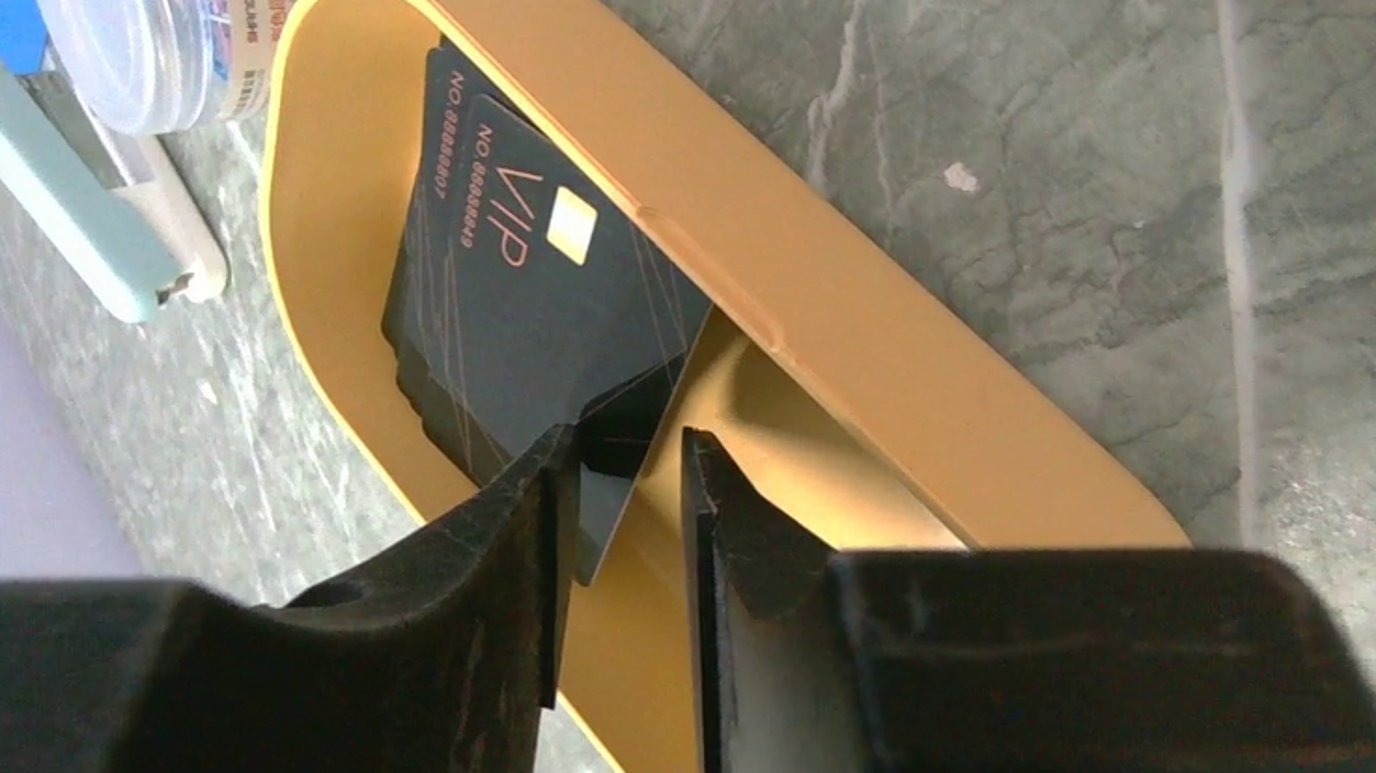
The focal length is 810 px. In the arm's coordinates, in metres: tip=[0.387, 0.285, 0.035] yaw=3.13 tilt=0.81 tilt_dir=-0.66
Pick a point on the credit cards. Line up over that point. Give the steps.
Credit cards: pixel (510, 279)
Going straight down, the gripper lands at: (631, 450)
Offset right in the picture ≈ -0.025 m
Offset up in the picture ≈ 0.029 m
Picture right, in the arm's axes = (cos(yaw), sin(yaw)) = (cos(3.13), sin(3.13)) = (-1.000, 0.012)
Picture up, in the arm's axes = (-sin(yaw), cos(yaw)) = (-0.012, -1.000)
Move = offset right × picture right + offset up × picture up = -0.025 × (-1.000, 0.012) + 0.029 × (-0.012, -1.000) = (0.025, -0.029) m
New position = tip + move = (0.387, 0.285) + (0.025, -0.029) = (0.412, 0.256) m
Distance to move = √(0.025² + (-0.029)²) = 0.038 m
Lined up before the move (within 0.02 m)? 0.038 ≥ 0.02, so no
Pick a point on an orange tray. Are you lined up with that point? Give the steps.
Orange tray: pixel (902, 409)
Going straight down, the gripper lands at: (631, 450)
Offset right in the picture ≈ 0.054 m
Offset up in the picture ≈ 0.031 m
Picture right, in the arm's axes = (cos(yaw), sin(yaw)) = (cos(3.13), sin(3.13)) = (-1.000, 0.012)
Picture up, in the arm's axes = (-sin(yaw), cos(yaw)) = (-0.012, -1.000)
Move = offset right × picture right + offset up × picture up = 0.054 × (-1.000, 0.012) + 0.031 × (-0.012, -1.000) = (-0.054, -0.030) m
New position = tip + move = (0.387, 0.285) + (-0.054, -0.030) = (0.333, 0.255) m
Distance to move = √((-0.054)² + (-0.030)²) = 0.062 m
Lined up (within 0.02 m)? 0.062 ≥ 0.02, so no
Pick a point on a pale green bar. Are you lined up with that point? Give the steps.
Pale green bar: pixel (62, 185)
Going straight down, the gripper lands at: (631, 450)
Offset right in the picture ≈ -0.248 m
Offset up in the picture ≈ 0.018 m
Picture right, in the arm's axes = (cos(yaw), sin(yaw)) = (cos(3.13), sin(3.13)) = (-1.000, 0.012)
Picture up, in the arm's axes = (-sin(yaw), cos(yaw)) = (-0.012, -1.000)
Move = offset right × picture right + offset up × picture up = -0.248 × (-1.000, 0.012) + 0.018 × (-0.012, -1.000) = (0.248, -0.021) m
New position = tip + move = (0.387, 0.285) + (0.248, -0.021) = (0.635, 0.264) m
Distance to move = √(0.248² + (-0.021)²) = 0.249 m
Lined up (within 0.02 m)? 0.249 ≥ 0.02, so no
